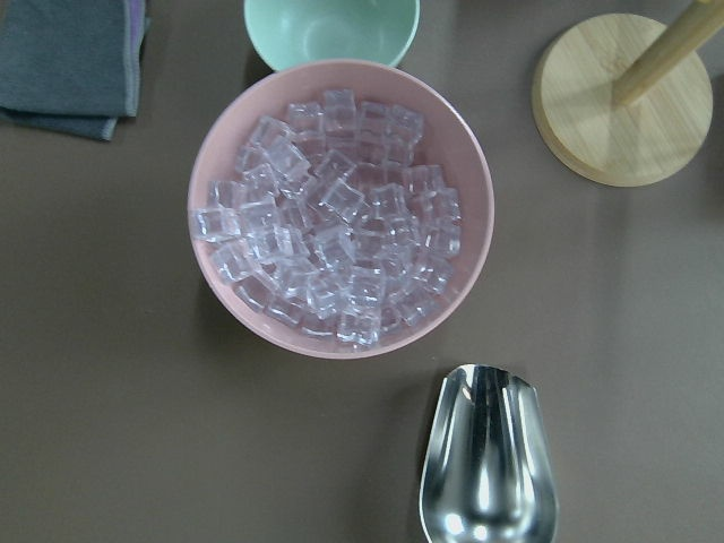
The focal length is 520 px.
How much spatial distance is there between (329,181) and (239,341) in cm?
15.0

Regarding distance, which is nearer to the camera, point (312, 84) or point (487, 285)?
point (312, 84)

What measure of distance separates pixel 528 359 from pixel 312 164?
229 millimetres

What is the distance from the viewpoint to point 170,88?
45.3 centimetres

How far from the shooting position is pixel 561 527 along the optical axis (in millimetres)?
402

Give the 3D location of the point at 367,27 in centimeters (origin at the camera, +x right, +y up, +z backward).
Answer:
(0.3, 20.3, -43.8)

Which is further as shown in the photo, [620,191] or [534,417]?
[620,191]

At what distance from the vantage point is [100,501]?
1.338ft

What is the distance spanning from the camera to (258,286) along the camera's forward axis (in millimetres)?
354

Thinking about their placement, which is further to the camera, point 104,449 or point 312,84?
point 104,449

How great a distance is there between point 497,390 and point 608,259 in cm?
14.4

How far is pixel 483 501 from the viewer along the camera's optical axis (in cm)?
38.0

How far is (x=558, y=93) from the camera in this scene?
437 millimetres

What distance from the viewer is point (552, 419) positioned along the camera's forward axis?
1.356 ft

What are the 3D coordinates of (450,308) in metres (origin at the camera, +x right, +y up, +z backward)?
(0.055, -0.024, -0.330)

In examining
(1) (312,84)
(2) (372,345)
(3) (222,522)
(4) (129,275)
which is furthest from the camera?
(4) (129,275)

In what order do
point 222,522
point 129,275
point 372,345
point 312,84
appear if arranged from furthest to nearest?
point 129,275 → point 222,522 → point 312,84 → point 372,345

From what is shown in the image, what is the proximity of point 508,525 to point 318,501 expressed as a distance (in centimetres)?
14.3

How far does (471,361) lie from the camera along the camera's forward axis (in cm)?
42.0

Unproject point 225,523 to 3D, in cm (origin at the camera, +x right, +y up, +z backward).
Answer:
(-10.7, -19.6, -40.5)

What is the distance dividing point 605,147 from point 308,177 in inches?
9.76

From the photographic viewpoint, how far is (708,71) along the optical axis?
1.481 ft

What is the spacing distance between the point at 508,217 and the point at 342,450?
0.761 feet
